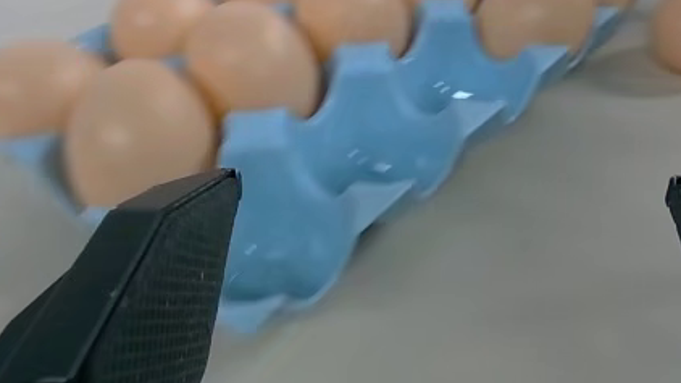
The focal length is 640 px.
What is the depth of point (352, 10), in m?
0.208
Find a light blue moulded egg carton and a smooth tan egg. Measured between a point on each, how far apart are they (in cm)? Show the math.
Light blue moulded egg carton: pixel (396, 123), depth ≈ 19.7 cm
Smooth tan egg: pixel (141, 131), depth ≈ 16.8 cm
Gap across the image ≈ 6.7 cm
Depth gap = 19.7 - 16.8 = 2.9 cm
Total distance = √(gap across the image² + depth gap²) = √(6.7² + 2.9²) = 7.3 cm
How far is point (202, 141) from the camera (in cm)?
17.7
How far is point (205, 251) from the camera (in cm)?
8.6
